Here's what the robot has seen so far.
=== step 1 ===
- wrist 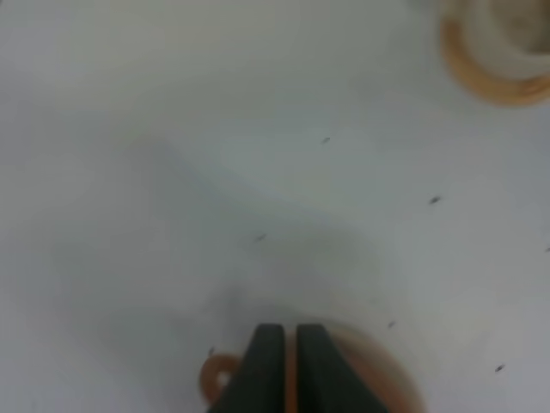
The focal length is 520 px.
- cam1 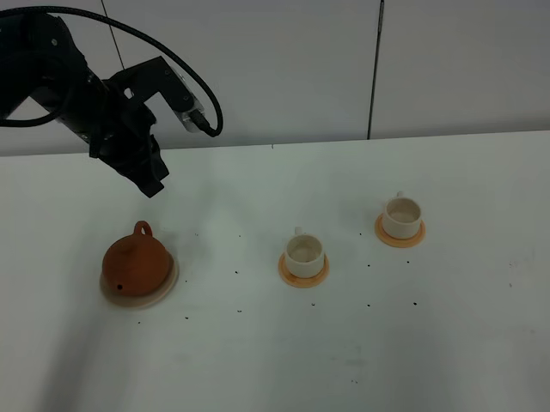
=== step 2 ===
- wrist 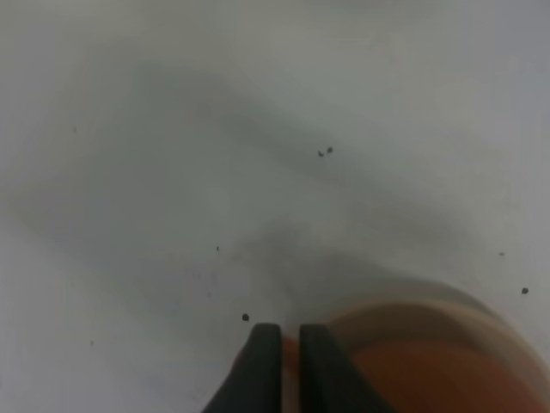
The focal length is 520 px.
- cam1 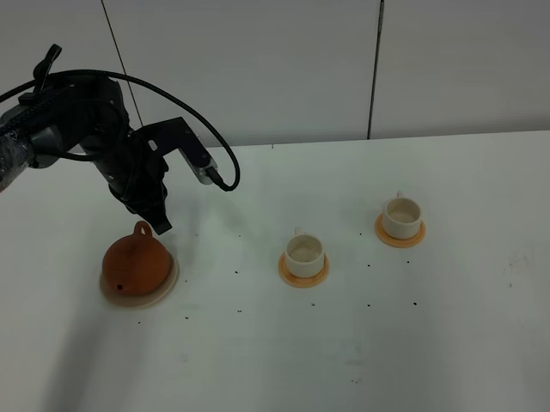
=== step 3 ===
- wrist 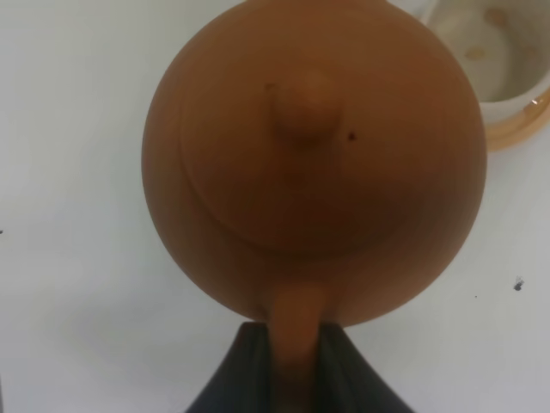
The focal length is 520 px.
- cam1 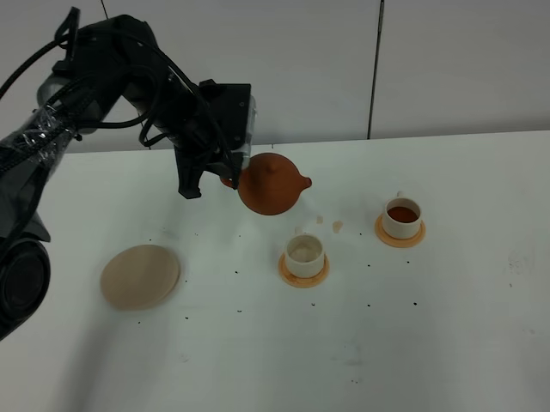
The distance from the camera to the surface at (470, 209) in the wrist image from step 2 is 16 centimeters.
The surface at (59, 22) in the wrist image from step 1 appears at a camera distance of 28 centimeters.
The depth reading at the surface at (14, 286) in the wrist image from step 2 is 21 centimeters.
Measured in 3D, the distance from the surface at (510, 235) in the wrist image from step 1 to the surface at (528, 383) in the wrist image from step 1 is 7 centimeters.
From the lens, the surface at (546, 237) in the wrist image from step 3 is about 21 centimeters away.
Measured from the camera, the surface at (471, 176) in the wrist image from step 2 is 16 centimeters away.
